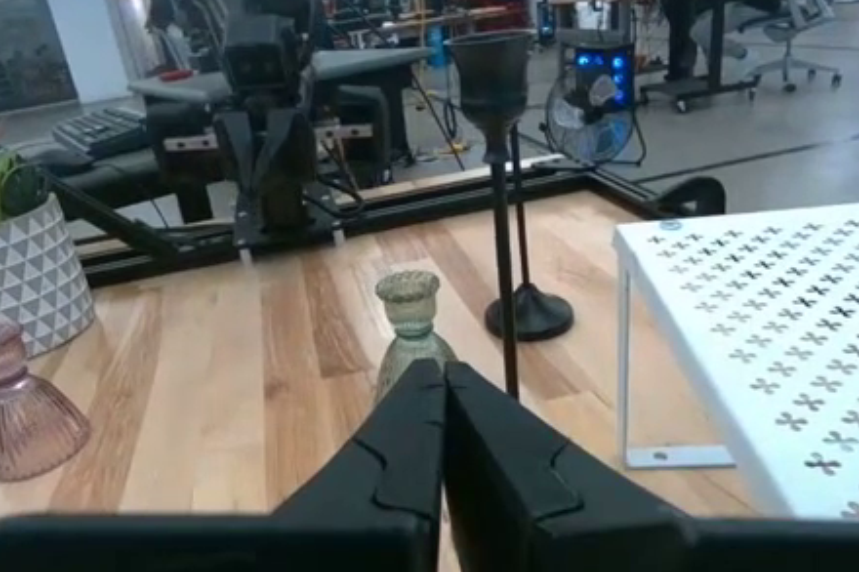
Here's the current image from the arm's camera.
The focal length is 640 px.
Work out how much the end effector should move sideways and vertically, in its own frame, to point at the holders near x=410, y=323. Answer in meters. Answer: Move 0.007 m to the right and 0.104 m down.
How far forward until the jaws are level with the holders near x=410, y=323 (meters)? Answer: About 0.254 m along the axis.
